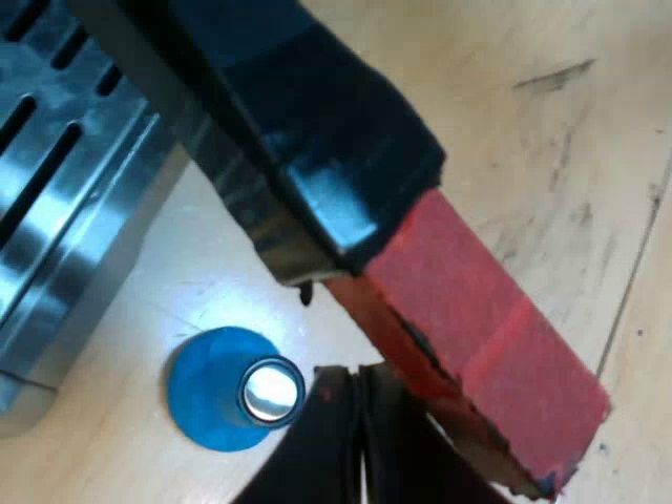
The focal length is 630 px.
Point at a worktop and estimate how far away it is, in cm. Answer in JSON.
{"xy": [546, 126], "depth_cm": 36.2}
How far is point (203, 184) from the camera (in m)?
0.28
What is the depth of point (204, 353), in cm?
25.4
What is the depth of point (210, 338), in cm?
26.1
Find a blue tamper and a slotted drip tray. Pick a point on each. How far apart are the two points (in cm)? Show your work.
Blue tamper: pixel (226, 392), depth ≈ 21.5 cm
Slotted drip tray: pixel (63, 200), depth ≈ 20.5 cm
Gap across the image ≈ 8.1 cm
Depth gap = 21.5 − 20.5 = 1.0 cm
Straight-line distance = √(gap across the image² + depth gap²) = √(8.1² + 1.0²) = 8.2 cm
